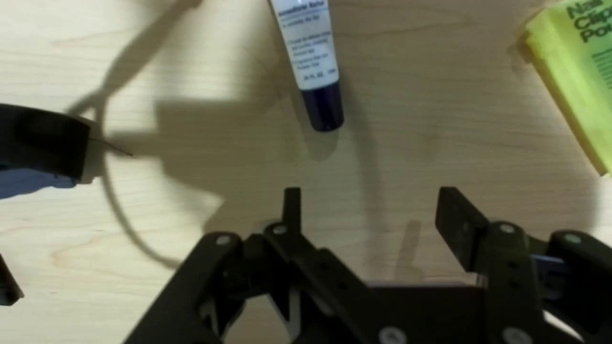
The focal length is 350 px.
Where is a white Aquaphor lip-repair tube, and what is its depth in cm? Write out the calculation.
Location: (302, 15)
Edges: (292, 68), (335, 54)
Apparent span = √((335 - 292)² + (68 - 54)²) = 45 px
Real span ≈ 2.0 cm
Distance from the camera = focal length · real span / apparent span = 350 · 2.0 / 45 = 15.6 cm
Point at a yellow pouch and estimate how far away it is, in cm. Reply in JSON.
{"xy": [568, 41], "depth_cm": 15.4}
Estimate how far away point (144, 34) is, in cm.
16.2
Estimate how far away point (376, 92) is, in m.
0.174
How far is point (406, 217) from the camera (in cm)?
20.5
